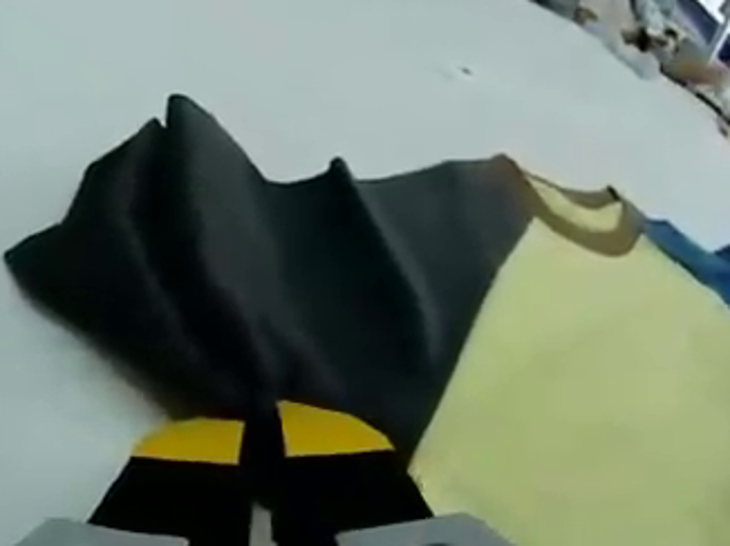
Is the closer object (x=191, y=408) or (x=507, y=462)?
(x=191, y=408)

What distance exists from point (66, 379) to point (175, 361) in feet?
0.118

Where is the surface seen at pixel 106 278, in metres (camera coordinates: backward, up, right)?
(-0.118, -0.003, -0.071)

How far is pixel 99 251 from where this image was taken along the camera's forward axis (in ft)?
0.393

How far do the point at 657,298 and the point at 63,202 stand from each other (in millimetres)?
319

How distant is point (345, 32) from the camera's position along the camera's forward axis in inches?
13.75

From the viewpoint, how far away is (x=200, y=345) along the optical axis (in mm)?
116

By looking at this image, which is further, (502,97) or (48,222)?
(502,97)

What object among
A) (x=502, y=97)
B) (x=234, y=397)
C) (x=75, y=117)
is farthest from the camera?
(x=502, y=97)

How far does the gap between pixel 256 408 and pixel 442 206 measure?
0.140 m

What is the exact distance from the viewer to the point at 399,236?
18.7 cm

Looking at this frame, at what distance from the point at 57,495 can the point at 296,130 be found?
195mm

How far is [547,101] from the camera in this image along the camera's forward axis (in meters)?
0.423

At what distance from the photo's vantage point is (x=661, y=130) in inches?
23.39

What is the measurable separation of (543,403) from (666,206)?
0.317 meters

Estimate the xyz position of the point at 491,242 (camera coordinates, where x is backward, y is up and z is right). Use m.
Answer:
(-0.223, 0.013, 0.061)

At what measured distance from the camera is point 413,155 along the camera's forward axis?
255 mm

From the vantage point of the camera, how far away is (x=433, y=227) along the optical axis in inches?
8.10

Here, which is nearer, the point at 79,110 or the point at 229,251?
the point at 229,251

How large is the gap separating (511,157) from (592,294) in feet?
0.378

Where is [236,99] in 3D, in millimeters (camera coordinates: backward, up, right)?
(-230, 91, -66)

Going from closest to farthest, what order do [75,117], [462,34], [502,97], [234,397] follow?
[234,397] → [75,117] → [502,97] → [462,34]

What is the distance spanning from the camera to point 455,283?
19.1 centimetres
